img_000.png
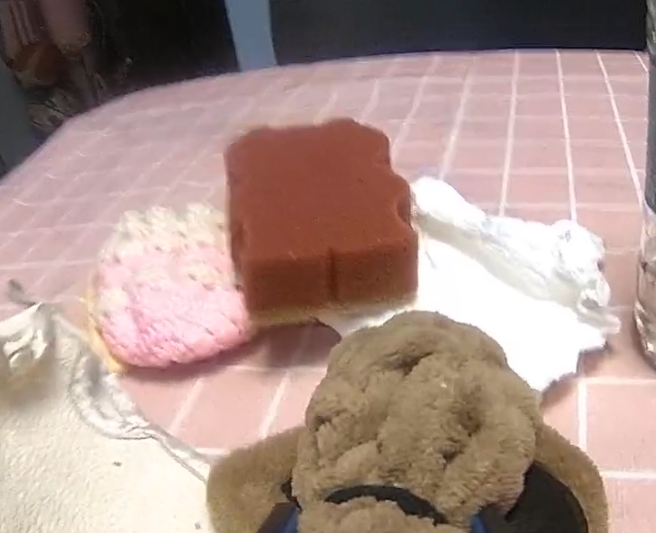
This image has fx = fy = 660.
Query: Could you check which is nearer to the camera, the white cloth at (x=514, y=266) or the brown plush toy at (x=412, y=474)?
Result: the brown plush toy
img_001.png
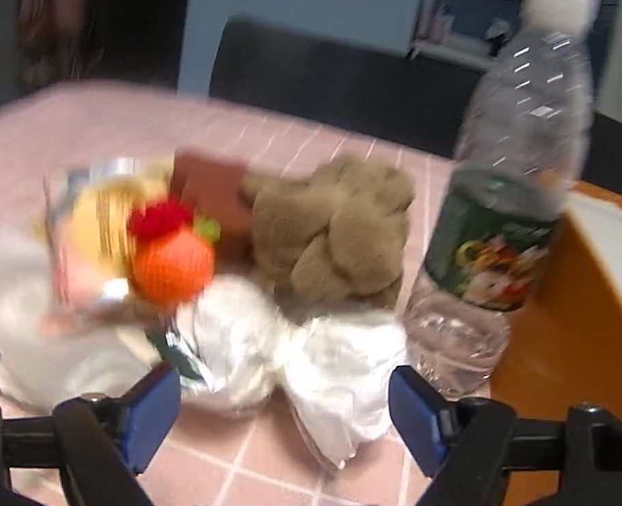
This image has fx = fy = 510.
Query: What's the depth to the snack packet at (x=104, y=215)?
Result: 0.298 m
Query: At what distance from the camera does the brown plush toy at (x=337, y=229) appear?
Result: 0.248 m
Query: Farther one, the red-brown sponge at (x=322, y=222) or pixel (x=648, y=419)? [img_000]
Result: the red-brown sponge at (x=322, y=222)
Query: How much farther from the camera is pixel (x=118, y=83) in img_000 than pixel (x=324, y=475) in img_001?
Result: 2.663 m
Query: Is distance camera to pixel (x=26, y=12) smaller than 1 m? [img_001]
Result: no
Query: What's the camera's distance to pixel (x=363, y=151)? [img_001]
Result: 0.648 m
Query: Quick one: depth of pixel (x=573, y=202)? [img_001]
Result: 0.318 m
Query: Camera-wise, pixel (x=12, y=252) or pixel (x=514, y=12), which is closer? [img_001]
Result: pixel (x=12, y=252)
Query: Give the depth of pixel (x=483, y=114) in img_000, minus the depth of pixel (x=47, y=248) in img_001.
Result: 0.192 m
